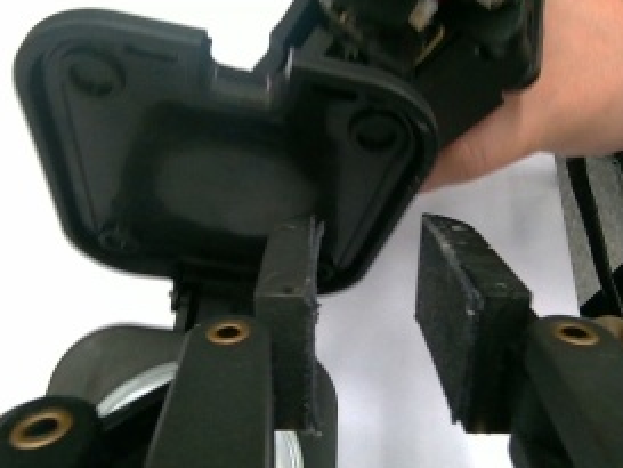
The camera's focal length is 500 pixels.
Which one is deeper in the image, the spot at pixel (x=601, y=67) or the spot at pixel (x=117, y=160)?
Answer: The spot at pixel (x=601, y=67) lies farther out.
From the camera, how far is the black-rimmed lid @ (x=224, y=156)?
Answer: About 95 millimeters from the camera.
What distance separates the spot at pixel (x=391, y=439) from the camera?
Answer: Roughly 211 millimeters.
